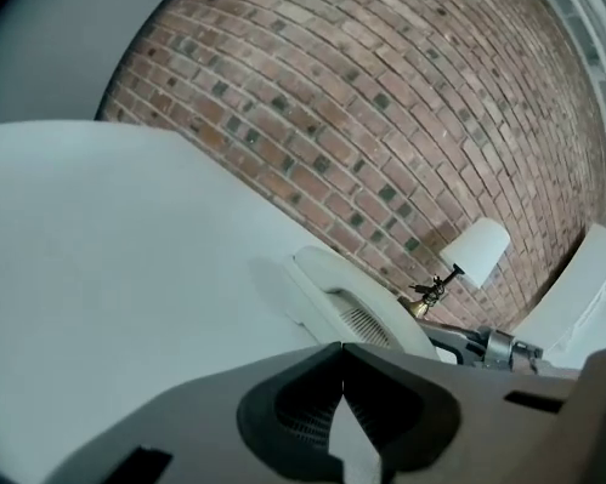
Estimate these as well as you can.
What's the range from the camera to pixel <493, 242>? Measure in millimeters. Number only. 315
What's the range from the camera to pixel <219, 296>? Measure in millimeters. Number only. 180
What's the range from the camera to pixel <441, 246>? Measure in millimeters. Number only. 500
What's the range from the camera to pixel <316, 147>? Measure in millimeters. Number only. 447
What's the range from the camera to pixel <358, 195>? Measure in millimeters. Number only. 478
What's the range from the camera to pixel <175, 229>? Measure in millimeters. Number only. 211
